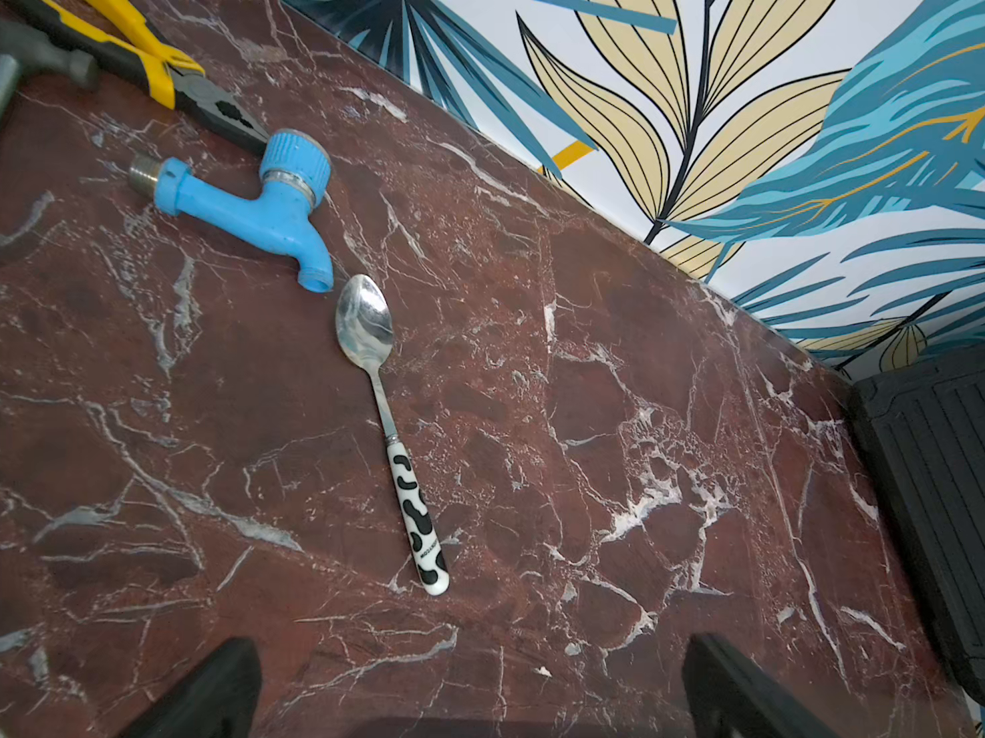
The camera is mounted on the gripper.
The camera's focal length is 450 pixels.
Operator: When the blue tap is dragged toward the photo's centre, which side of it trails, left or right?
Robot: left
Operator: Which direction, right or left, would the blue tap travel in this view if relocated farther from the gripper on the same side?
Robot: left
